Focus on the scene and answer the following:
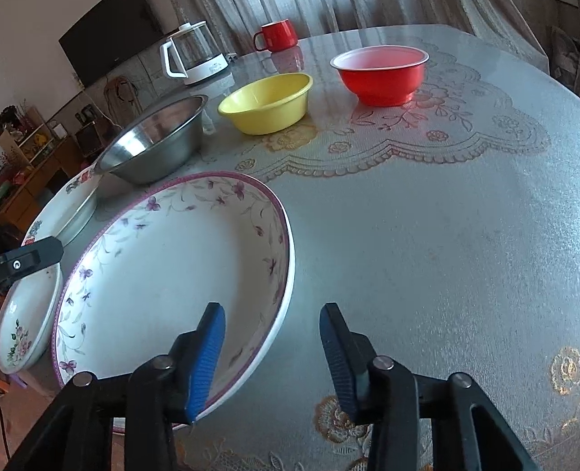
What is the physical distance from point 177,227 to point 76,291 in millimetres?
111

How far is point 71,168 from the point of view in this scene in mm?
2159

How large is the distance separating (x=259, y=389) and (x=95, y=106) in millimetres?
2815

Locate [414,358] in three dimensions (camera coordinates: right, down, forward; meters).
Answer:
(0.060, 0.058, 0.112)

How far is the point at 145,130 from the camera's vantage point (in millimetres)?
352

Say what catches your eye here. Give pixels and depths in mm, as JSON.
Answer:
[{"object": "counter", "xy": [458, 214], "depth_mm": 157}]

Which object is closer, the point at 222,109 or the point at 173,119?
the point at 222,109

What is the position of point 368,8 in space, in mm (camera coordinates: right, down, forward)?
(527, -1421, 1254)

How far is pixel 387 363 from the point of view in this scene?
0.243ft

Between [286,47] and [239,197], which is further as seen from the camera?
[286,47]

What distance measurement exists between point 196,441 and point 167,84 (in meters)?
2.374

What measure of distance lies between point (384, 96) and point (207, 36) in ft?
1.907

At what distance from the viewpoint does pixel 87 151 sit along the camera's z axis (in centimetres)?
210.1

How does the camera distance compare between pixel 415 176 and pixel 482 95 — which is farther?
pixel 482 95

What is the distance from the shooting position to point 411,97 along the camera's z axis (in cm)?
27.3

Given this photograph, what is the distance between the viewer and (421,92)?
10.96 inches

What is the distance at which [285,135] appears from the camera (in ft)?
0.925

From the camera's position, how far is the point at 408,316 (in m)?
0.127
